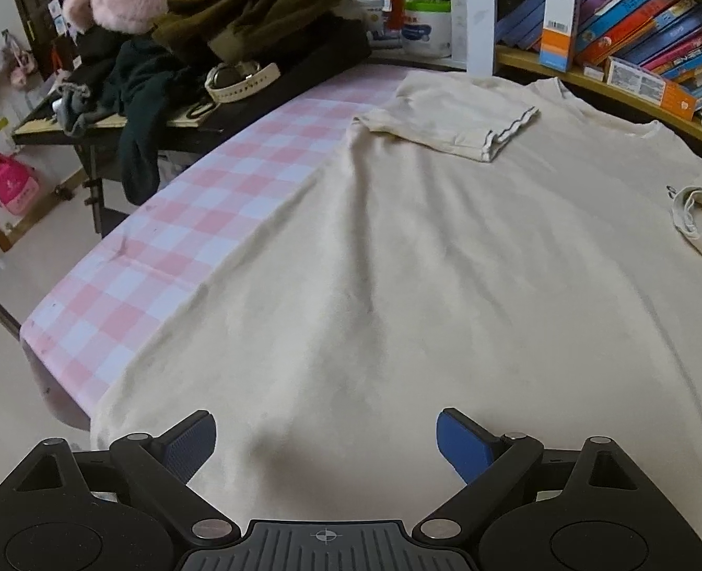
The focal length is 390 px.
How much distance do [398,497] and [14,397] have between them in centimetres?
148.4

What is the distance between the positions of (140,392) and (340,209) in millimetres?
171

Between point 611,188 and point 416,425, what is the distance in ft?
0.925

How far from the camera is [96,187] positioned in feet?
3.229

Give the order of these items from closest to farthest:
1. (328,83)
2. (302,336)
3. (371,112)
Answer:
(302,336), (371,112), (328,83)

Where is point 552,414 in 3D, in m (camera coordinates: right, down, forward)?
(0.097, 0.059, 0.160)

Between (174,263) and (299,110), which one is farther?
(299,110)

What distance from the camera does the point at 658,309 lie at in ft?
0.642

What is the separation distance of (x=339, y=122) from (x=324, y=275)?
227 millimetres

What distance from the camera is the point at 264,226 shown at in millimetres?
259

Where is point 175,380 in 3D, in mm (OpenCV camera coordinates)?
(-91, 48, 184)

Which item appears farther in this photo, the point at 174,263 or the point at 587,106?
the point at 587,106

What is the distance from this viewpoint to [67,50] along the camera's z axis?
1.230m

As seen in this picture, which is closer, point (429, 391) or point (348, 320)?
point (429, 391)

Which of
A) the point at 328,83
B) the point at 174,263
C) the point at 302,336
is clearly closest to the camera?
the point at 302,336

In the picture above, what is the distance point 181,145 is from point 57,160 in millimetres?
2130

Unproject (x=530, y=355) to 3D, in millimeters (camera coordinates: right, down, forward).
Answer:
(92, 34, 183)

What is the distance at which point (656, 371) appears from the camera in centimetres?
16.8

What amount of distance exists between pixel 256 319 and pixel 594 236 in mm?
237

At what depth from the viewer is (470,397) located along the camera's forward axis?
17.0 centimetres

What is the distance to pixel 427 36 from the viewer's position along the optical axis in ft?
1.709

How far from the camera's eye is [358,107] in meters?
0.407

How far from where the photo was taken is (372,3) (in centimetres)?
59.3
